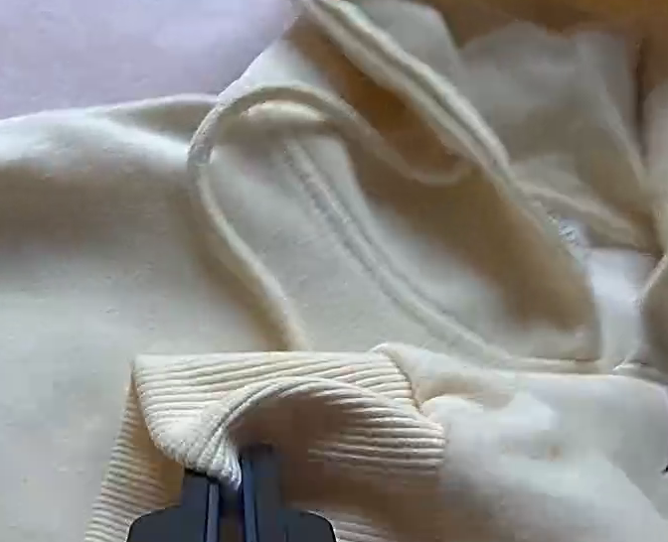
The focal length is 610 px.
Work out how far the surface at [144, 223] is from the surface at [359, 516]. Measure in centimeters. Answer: 9.1 centimeters
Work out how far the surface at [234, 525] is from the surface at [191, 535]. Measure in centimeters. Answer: 1.8 centimeters
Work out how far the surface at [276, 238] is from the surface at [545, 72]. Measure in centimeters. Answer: 12.7 centimeters
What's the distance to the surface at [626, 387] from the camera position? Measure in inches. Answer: 5.9 inches
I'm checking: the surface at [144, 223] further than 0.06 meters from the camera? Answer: yes
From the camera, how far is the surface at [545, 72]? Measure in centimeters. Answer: 21.1 centimeters
